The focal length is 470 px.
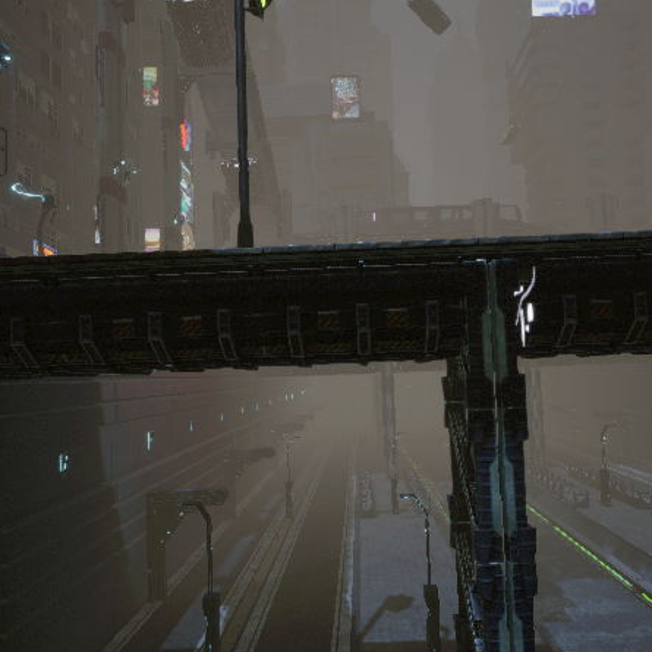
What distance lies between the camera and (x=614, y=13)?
71.9 meters

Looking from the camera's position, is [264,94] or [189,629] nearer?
[189,629]

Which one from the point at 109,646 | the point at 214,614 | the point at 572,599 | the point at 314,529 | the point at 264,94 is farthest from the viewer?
the point at 264,94

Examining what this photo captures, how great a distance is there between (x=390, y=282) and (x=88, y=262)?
5593 mm

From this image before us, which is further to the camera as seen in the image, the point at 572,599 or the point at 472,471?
the point at 572,599

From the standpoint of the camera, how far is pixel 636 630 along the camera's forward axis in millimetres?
17927

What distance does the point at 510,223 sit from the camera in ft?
187

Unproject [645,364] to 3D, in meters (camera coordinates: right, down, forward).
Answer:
(32.71, 3.92, 45.87)

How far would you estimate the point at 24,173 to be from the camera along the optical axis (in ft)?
106

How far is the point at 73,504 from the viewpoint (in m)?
16.3

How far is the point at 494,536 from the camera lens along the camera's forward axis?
879 centimetres

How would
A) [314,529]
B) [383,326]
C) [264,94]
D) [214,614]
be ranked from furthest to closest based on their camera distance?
[264,94]
[314,529]
[214,614]
[383,326]

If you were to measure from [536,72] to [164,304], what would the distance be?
83.5m

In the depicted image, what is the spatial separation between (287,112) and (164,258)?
2929 inches

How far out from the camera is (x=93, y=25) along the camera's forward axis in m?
42.1

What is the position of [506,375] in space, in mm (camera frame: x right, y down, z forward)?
(3617, 1004, 9117)

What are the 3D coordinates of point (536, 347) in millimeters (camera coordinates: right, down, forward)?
(4383, 464, 9436)

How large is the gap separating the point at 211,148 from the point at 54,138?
1399 cm

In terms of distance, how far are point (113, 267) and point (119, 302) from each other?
28.3 inches

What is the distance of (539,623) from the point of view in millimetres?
18994

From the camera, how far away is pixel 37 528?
14.5m

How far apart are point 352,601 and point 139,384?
13.5 metres
